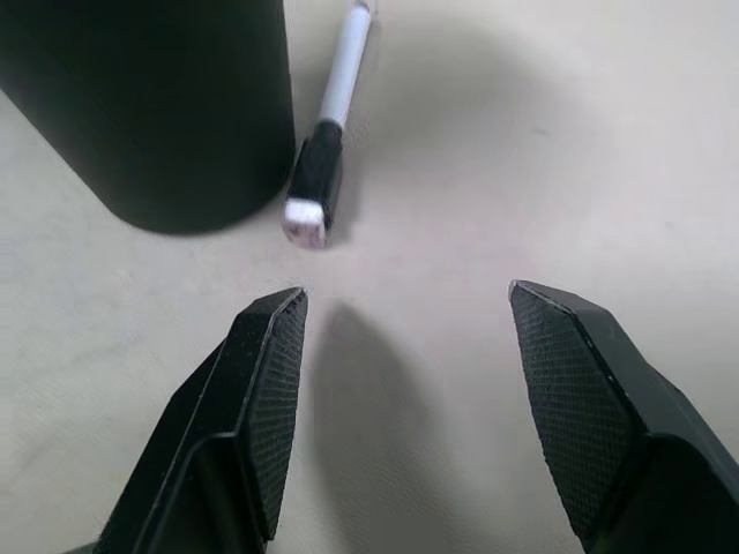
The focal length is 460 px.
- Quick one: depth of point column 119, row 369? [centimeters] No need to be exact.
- 11 cm
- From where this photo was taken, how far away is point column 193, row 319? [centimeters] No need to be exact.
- 12 cm
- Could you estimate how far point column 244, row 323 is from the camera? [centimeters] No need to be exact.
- 8 cm
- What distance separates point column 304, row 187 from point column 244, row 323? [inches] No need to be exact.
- 2 in
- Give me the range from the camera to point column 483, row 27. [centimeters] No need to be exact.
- 17 cm
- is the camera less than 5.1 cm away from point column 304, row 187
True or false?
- False
